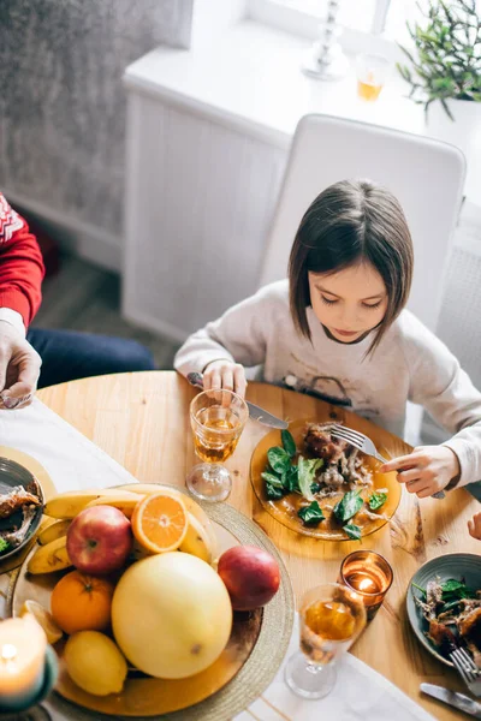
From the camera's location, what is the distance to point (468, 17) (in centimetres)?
163

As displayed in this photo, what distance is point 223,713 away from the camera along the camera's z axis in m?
0.85

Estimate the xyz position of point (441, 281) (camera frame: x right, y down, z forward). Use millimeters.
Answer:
(456, -178, 1542)

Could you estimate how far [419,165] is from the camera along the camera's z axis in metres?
1.46

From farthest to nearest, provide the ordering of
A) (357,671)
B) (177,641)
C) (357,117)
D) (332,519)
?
1. (357,117)
2. (332,519)
3. (357,671)
4. (177,641)

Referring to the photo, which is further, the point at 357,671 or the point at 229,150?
the point at 229,150

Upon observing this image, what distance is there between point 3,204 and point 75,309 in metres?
1.12

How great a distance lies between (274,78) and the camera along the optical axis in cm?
194

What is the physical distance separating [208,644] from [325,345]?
766 millimetres

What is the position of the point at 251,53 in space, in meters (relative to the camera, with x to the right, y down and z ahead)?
(0.03, -0.91, 2.03)

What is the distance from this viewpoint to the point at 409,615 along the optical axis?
994mm

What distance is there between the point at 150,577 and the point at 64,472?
0.36 m

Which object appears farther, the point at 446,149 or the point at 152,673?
the point at 446,149

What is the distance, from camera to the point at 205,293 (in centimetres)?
226

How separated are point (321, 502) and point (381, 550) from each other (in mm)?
124

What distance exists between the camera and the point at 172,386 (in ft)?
4.31

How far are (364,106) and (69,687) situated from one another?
5.22 ft

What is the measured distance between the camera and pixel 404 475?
115 cm

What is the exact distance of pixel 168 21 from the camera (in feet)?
6.41

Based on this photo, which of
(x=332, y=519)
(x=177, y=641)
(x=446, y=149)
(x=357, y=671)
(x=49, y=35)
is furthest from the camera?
(x=49, y=35)

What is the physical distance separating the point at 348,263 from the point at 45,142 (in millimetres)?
1687

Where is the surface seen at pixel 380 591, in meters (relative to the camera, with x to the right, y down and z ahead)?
(0.20, 0.33, 0.98)

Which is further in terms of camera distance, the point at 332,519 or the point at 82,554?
the point at 332,519
